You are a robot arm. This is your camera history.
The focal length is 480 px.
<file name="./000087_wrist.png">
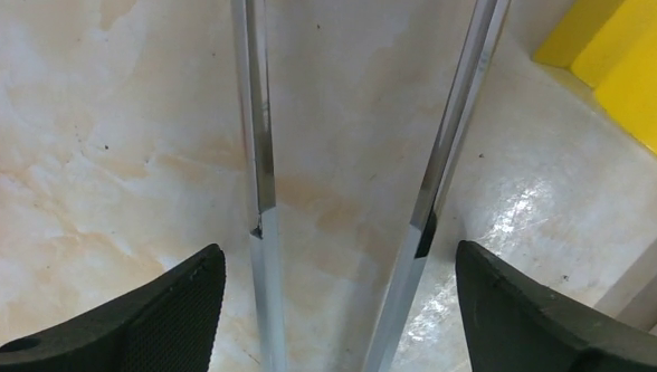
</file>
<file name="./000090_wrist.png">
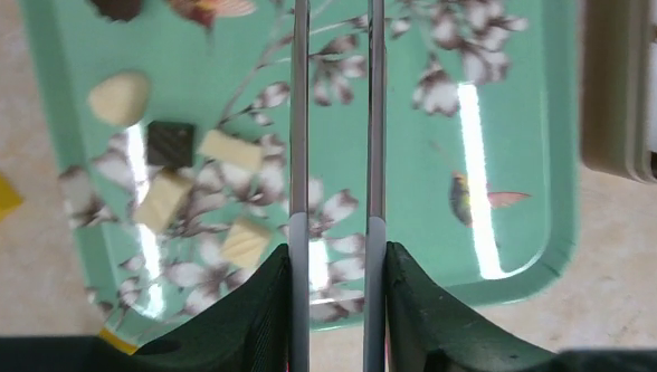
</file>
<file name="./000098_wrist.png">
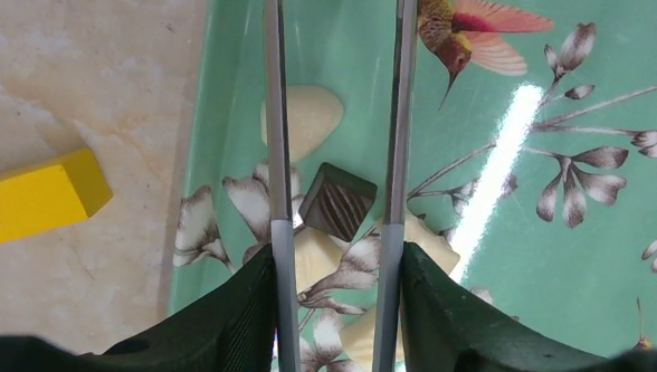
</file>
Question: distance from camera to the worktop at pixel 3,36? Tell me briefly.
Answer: The camera is 19.6cm from the worktop at pixel 3,36.

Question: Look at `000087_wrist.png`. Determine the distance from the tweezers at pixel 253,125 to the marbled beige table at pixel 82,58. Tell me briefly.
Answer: My estimate is 5.1cm.

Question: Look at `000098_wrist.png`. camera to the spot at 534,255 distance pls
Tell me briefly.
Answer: 22.4cm.

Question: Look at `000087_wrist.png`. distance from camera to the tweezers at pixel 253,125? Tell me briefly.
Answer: The tweezers at pixel 253,125 sit about 14.0cm away.

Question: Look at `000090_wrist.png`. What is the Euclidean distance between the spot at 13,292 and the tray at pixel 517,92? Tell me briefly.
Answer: ~34.5cm

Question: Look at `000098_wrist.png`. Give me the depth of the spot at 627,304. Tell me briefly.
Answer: That's 23.4cm.

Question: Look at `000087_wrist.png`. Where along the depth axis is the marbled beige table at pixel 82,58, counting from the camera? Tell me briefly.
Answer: The marbled beige table at pixel 82,58 sits about 13.7cm away.

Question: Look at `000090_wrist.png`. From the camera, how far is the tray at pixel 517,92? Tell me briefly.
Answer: It's about 29.6cm away.

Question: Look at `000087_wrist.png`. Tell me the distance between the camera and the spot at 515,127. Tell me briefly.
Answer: I'd say 13.6cm.

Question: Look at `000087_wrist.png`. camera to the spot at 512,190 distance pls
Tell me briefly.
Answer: The depth is 14.2cm.

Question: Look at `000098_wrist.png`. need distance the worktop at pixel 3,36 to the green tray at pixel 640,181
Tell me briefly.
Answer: I get 27.7cm.

